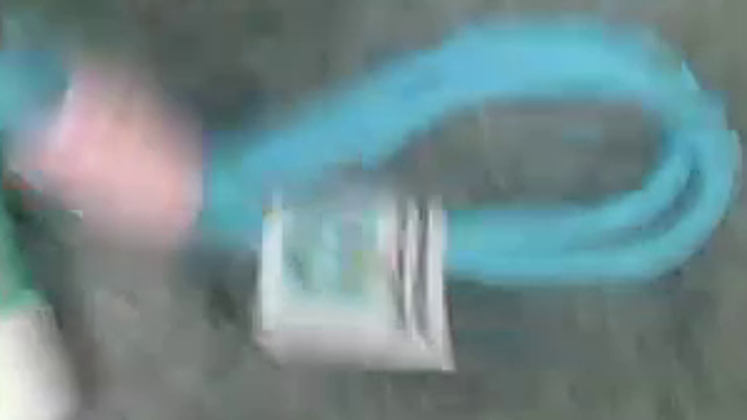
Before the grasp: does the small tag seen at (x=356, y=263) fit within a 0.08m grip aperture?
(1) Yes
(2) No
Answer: 1
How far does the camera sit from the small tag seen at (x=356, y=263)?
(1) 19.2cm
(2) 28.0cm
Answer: 1
